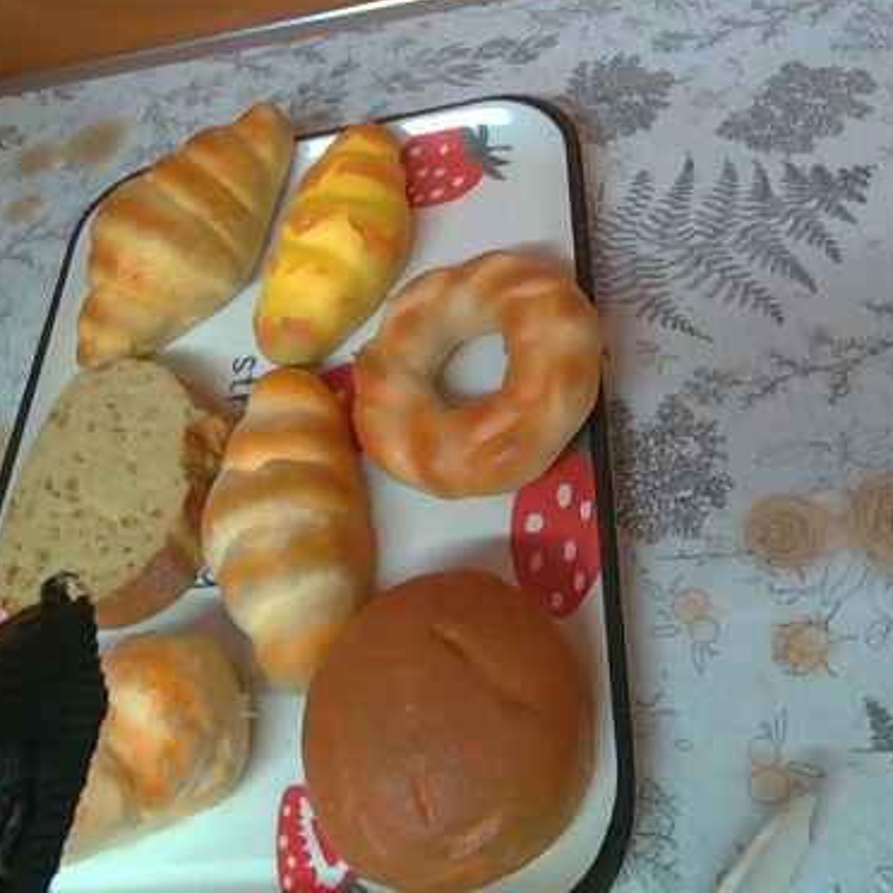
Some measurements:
Estimate the distance between the camera and the doughnut seen at (498,442).
Answer:
34 cm
How far laterally do the gripper fingers have to travel to be aligned with the brown slice seen at (118,474)?
Answer:
17 cm to the left
I need to line up with the croissant seen at (181,234). How far sideways?
Answer:
16 cm to the left
What's the left/right, up/down, in/out move that gets the jaws onto the round bun seen at (450,723)?
Answer:
2 cm to the left, 15 cm down and 12 cm forward
